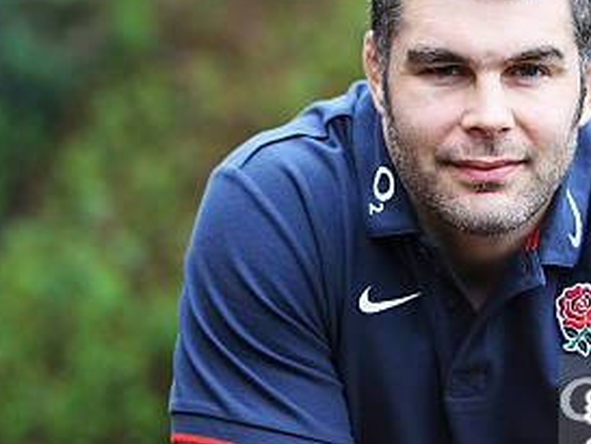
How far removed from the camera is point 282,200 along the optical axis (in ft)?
9.35

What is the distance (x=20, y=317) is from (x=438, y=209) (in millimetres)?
6011

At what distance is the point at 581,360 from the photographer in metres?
2.82

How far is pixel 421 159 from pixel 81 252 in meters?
6.43

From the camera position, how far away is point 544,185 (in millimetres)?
2722

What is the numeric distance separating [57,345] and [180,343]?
5.69 metres

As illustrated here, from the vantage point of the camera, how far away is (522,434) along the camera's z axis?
2844 millimetres

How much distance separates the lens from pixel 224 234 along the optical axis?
2.83 m

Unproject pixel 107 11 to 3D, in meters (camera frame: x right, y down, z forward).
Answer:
(-1.35, -1.51, 13.90)

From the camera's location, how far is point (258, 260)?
279 centimetres

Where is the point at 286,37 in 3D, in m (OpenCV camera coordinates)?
(-0.04, -0.95, 9.88)

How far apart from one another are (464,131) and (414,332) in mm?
327

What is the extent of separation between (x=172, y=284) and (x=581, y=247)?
591cm

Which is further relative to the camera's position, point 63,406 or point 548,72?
point 63,406

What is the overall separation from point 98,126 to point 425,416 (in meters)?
9.17

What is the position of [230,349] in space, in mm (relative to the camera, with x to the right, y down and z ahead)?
(-93, 183, 2751)

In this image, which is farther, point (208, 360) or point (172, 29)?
point (172, 29)

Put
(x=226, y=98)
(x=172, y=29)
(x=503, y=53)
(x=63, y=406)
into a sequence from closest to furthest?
(x=503, y=53) < (x=63, y=406) < (x=226, y=98) < (x=172, y=29)

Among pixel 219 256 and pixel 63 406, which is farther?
pixel 63 406

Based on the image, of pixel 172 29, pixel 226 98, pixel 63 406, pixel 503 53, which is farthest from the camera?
pixel 172 29

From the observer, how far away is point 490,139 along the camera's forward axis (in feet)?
8.81

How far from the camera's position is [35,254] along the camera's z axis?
943cm

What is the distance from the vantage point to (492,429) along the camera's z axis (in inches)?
112
